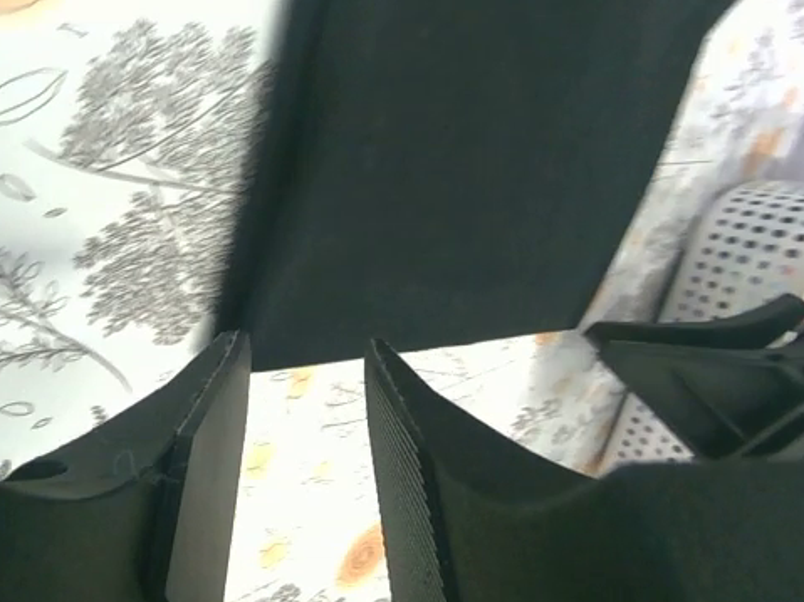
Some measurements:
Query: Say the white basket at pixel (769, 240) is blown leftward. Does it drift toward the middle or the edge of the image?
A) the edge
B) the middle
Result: B) the middle
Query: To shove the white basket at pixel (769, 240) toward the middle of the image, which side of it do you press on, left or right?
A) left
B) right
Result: B) right
